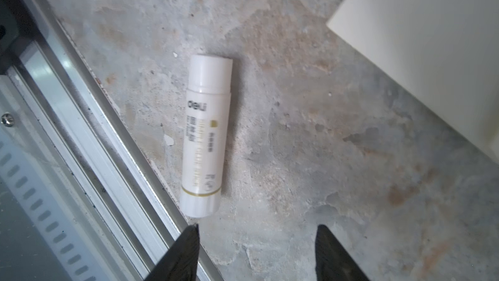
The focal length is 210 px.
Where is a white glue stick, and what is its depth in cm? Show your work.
Pixel: (207, 101)
Edge pixels: (196, 217), (212, 55)
Apparent size = √((212 - 196)² + (217 - 55)²) = 163 px
Actual size ≈ 9.8 cm
Distance from the camera = focal length · actual size / apparent size = 210 · 9.8 / 163 = 12.6 cm
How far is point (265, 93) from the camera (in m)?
0.129
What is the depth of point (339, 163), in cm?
12.8
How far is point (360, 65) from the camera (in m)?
0.115
